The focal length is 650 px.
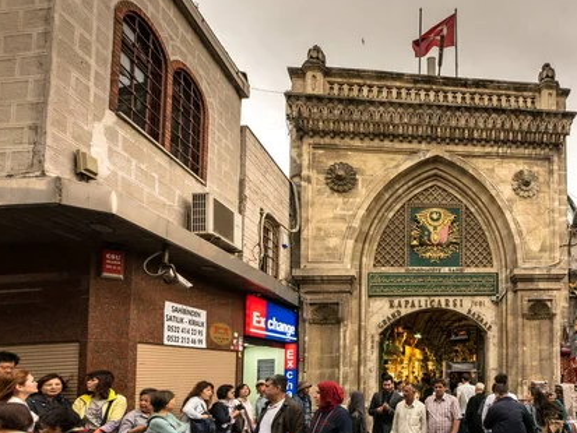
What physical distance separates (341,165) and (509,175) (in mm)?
4626

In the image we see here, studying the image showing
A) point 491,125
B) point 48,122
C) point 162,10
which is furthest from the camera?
point 491,125

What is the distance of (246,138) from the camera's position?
43.7 ft

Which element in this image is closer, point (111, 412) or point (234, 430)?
point (111, 412)

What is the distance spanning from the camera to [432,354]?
2530 centimetres

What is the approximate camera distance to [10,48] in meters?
7.00

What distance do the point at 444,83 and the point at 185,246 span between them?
1135 centimetres

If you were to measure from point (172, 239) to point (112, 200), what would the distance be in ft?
5.34

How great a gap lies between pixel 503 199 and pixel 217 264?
10.2m

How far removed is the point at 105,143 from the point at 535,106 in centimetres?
1345

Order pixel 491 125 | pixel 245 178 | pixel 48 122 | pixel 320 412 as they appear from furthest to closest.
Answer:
1. pixel 491 125
2. pixel 245 178
3. pixel 48 122
4. pixel 320 412

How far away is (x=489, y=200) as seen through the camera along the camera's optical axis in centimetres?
1738

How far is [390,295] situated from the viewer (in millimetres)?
17084

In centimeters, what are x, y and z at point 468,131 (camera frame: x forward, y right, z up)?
(1733, 488, 229)

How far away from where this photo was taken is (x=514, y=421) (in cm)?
759

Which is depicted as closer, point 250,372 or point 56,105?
point 56,105

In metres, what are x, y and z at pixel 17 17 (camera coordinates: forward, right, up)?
(7.06, -2.86, 2.10)

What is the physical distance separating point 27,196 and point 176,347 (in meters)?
4.25

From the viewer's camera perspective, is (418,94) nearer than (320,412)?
No

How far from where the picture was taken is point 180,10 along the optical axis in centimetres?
1039

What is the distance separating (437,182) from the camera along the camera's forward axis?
1771cm

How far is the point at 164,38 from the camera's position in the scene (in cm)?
975

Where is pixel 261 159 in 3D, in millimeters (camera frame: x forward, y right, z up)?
(14421, -580, 1251)
